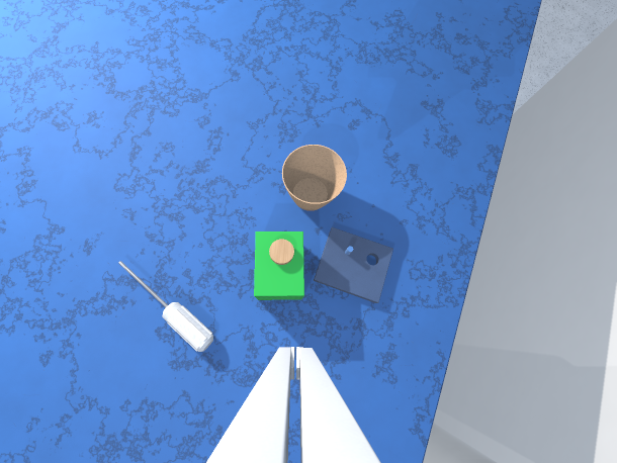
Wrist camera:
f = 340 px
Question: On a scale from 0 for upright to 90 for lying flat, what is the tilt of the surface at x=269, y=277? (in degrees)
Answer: ~90°

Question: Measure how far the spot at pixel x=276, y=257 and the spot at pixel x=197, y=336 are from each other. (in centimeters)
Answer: ~11.3 cm

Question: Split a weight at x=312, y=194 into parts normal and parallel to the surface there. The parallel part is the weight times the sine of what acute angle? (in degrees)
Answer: ~0°

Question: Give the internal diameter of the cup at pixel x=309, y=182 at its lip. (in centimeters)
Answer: ~6.5 cm

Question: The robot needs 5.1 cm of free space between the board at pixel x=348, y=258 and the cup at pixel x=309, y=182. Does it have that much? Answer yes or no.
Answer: No

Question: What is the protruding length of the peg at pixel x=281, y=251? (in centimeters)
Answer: ~0.8 cm

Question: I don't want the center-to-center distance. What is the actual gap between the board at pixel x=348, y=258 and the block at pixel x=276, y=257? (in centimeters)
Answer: ~1.3 cm

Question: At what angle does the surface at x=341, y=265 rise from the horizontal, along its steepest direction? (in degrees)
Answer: ~0°

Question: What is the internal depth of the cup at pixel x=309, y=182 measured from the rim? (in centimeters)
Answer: ~5.7 cm

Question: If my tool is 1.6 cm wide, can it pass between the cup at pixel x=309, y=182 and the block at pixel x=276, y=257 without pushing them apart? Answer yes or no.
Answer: Yes

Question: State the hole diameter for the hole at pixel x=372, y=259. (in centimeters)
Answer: ~1.4 cm

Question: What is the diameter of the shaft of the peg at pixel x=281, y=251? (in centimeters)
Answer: ~2.4 cm

